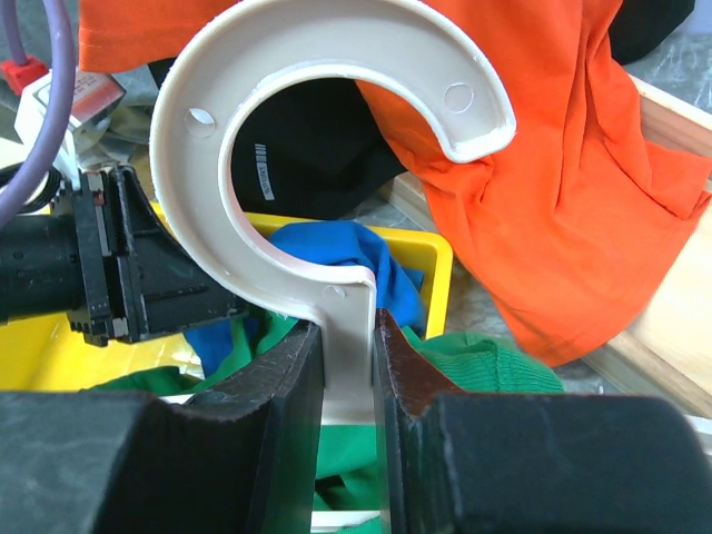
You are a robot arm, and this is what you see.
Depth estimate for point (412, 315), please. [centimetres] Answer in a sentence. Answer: Point (412, 315) is at a depth of 32.5cm.
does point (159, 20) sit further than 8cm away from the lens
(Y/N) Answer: Y
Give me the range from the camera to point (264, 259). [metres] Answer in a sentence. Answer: Point (264, 259) has a depth from the camera of 0.109m.
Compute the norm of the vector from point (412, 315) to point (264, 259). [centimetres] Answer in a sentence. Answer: The estimated distance from point (264, 259) to point (412, 315) is 22.8cm.
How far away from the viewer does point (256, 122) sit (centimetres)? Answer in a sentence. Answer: The range from the camera to point (256, 122) is 31.1cm.
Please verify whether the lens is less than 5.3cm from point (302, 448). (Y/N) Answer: N
